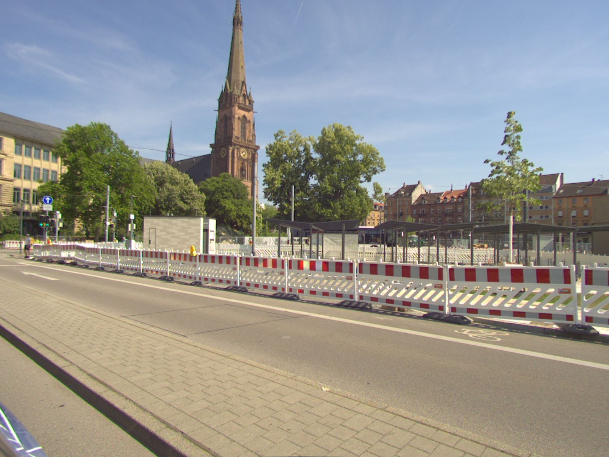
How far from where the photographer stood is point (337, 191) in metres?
63.0

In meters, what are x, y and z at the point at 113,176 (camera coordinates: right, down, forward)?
(-32.81, -8.77, 65.34)

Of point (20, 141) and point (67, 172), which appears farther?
point (20, 141)

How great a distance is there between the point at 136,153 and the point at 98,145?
6.50 m

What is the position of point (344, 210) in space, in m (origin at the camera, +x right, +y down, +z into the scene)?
(6.71, -2.88, 63.61)

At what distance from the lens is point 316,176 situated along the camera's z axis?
67.4m

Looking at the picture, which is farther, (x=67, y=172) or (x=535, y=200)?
(x=67, y=172)

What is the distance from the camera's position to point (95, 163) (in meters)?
65.0

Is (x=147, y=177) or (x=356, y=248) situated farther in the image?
(x=147, y=177)

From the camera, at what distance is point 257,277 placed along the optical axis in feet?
52.4

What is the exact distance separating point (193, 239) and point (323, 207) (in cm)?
4225

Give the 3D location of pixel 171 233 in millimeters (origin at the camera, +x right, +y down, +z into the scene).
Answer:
(-8157, 313, 23366)

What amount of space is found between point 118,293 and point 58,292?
148cm

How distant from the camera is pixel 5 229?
5581cm

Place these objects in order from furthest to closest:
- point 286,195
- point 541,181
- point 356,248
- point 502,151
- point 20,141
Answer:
point 20,141
point 286,195
point 356,248
point 502,151
point 541,181

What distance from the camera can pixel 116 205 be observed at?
2541 inches

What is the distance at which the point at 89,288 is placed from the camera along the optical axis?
1143 cm

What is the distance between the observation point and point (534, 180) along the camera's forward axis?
38.8 feet

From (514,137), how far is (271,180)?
54.6 meters

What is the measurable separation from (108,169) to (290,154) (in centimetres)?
3198

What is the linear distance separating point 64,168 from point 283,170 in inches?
1554

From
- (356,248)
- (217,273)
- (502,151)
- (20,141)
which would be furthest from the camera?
(20,141)

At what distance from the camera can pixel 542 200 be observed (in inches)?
465
